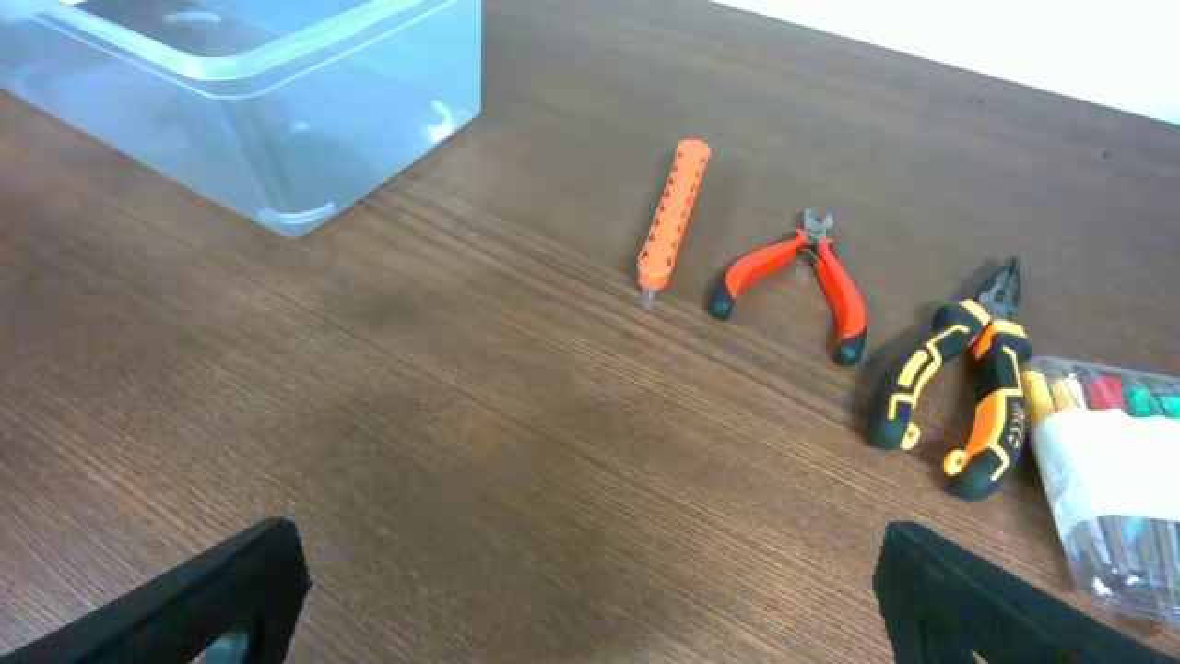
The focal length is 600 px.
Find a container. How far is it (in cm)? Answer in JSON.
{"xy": [277, 100], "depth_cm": 25.9}
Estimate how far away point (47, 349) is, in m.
0.260
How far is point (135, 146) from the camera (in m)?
0.335
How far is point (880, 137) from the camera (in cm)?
42.2
